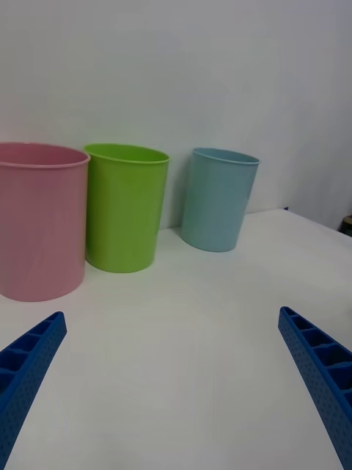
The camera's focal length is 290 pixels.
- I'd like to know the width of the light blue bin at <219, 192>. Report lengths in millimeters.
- 139 mm
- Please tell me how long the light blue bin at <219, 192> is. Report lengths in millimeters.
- 255 mm
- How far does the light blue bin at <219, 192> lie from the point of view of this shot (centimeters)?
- 60.9 cm
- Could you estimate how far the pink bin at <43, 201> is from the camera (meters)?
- 0.385 m
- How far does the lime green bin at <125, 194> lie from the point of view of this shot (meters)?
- 0.480 m
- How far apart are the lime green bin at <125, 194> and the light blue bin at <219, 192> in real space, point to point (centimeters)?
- 22.1 cm
